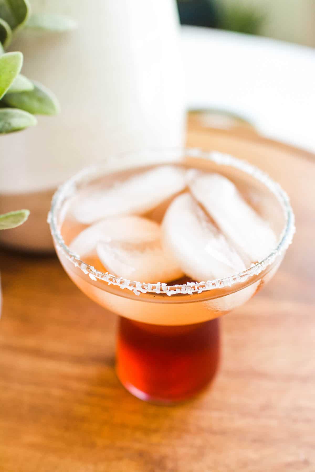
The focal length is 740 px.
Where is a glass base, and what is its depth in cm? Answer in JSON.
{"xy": [167, 359], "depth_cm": 36.2}
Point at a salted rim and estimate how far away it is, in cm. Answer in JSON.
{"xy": [187, 286], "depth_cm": 29.8}
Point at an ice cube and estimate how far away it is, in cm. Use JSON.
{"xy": [131, 194], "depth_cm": 36.9}
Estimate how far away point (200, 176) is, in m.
0.38
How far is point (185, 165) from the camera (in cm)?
39.4
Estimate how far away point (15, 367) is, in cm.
37.2
